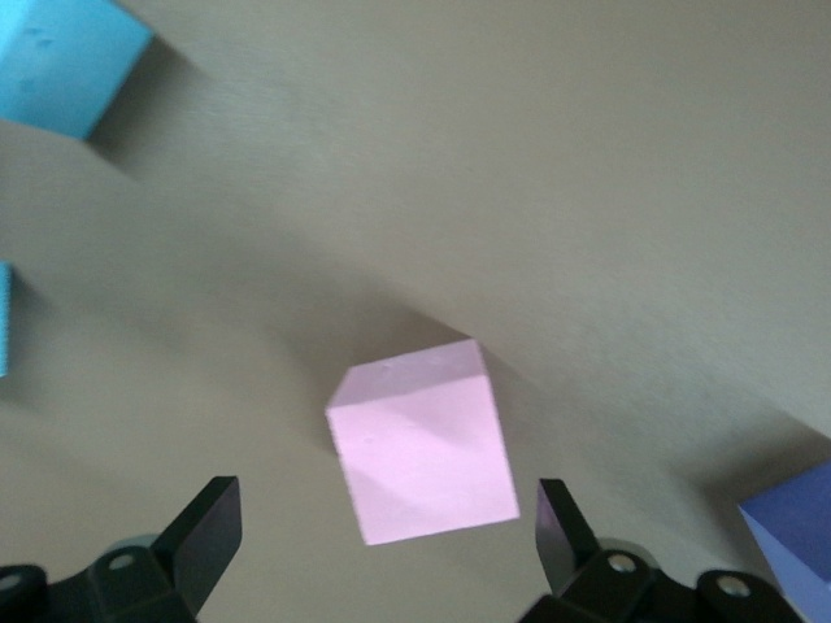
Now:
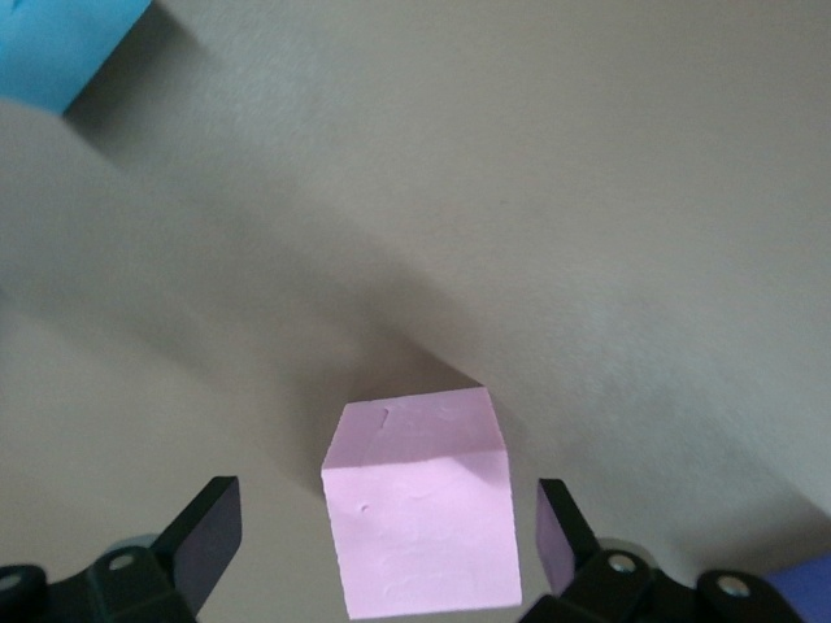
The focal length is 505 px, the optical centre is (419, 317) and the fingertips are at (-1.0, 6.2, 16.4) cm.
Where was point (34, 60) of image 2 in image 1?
[58, 92]
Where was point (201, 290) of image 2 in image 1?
[215, 278]
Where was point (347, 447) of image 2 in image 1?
[350, 393]
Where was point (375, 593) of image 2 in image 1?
[388, 518]
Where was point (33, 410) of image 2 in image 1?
[77, 399]
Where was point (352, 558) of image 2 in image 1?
[362, 488]
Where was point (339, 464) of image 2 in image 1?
[343, 404]
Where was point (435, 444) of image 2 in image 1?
[427, 381]
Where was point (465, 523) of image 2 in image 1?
[460, 447]
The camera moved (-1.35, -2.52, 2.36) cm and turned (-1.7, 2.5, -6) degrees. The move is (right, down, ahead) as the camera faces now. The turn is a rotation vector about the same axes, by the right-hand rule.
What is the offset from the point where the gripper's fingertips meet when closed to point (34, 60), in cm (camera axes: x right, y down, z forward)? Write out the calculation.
Match in image 1: (58, 92)
Lens distortion: small
With the camera's turn undone = (58, 92) rotated by (1.7, -2.5, 6) degrees = (46, 26)
Shift in y = 26 - 60 = -34 px
Pixels from centre = 26 - 317 = -291 px
Depth = (focal length × move down - pixels from centre × move ahead) / shift = (505 × (-2.52) - (-291) × 2.36) / (-34) = (-1272.6 - (-686.76)) / (-34) = -585.84 / (-34) = 17.2 cm
Right of the camera ≈ -13.3 cm
Down from the camera ≈ -8.9 cm
From the fingertips = (right, down, depth) - fingertips = (-13.3, -8.9, 17.2) - (-1.0, 6.2, 16.4) = (-12.3, -15.1, 0.8) cm
Between the fingers? no
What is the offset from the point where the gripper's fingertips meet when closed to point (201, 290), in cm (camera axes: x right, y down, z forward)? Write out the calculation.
Match in image 1: (215, 278)
Lens distortion: small
With the camera's turn undone = (215, 278) rotated by (1.7, -2.5, 6) degrees = (194, 239)
Shift in y = 239 - 290 = -51 px
Pixels from centre = 239 - 317 = -78 px
Depth = (focal length × move down - pixels from centre × move ahead) / shift = (505 × (-2.52) - (-78) × 2.36) / (-51) = (-1272.6 - (-184.08)) / (-51) = -1088.52 / (-51) = 21.3 cm
Right of the camera = (x - centre x) × depth / focal length = (201 - 419) × 21.3 / 505 = -9.2 cm
Down from the camera = (y - centre y) × depth / focal length = (290 - 317) × 21.3 / 505 = -1.1 cm
From the fingertips = (right, down, depth) - fingertips = (-9.2, -1.1, 21.3) - (-1.0, 6.2, 16.4) = (-8.2, -7.3, 4.9) cm
Between the fingers? no
